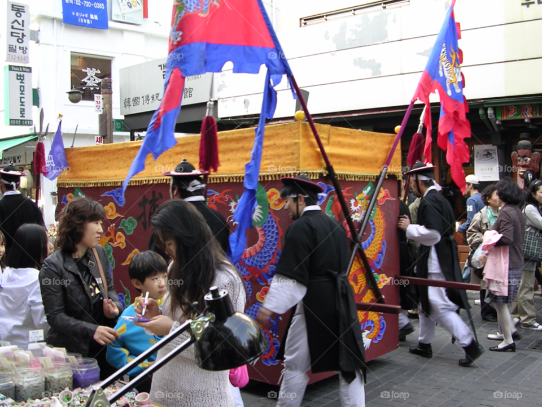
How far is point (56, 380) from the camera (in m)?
2.406
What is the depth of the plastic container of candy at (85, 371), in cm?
251.4
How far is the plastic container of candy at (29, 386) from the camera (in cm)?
234.4
